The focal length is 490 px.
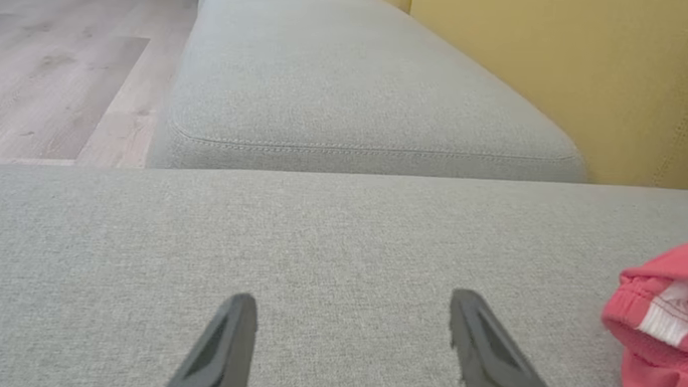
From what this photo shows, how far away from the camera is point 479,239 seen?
0.326 metres

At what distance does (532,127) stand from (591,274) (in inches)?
16.26

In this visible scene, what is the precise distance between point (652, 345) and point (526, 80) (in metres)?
0.763

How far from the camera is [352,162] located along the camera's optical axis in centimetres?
57.5

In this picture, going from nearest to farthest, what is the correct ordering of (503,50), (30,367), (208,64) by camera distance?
(30,367)
(208,64)
(503,50)

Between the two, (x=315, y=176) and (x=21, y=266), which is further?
(x=315, y=176)

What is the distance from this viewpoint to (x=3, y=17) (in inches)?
91.61

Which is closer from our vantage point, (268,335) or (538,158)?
(268,335)

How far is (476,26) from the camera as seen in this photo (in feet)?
3.666

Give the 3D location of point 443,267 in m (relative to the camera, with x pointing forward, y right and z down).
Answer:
(0.290, 0.059, 0.045)

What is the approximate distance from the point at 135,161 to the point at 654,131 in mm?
1059

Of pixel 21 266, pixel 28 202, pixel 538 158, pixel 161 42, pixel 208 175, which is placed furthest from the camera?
pixel 161 42

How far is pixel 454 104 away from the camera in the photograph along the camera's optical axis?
2.213ft

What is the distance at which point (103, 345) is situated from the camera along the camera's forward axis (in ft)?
0.701

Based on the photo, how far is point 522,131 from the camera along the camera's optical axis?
0.655 m

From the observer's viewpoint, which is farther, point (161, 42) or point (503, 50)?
point (161, 42)

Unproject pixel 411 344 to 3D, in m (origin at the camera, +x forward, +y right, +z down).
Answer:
(0.230, 0.033, 0.073)

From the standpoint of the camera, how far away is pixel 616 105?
0.682 metres

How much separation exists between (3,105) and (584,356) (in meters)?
1.642

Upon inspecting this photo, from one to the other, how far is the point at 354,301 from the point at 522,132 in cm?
47.6

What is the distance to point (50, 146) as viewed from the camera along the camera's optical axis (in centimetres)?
122.2

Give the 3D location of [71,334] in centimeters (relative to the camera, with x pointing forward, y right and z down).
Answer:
(21.8, -12.5, 6.4)

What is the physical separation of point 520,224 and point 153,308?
0.253 m
